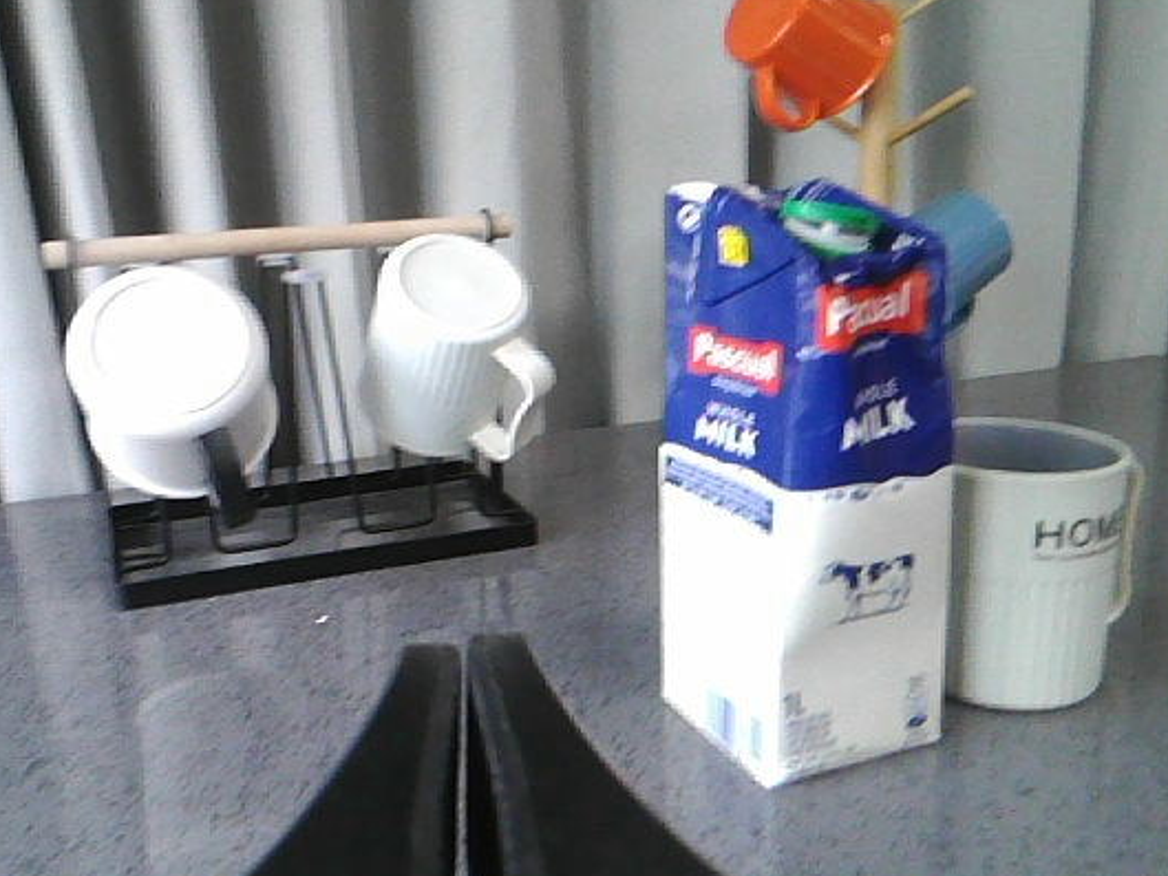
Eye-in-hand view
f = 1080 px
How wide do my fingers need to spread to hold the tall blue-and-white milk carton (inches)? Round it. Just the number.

4

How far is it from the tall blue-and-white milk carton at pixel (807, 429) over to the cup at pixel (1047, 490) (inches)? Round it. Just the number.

4

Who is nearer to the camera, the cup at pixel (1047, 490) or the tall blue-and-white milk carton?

tall blue-and-white milk carton

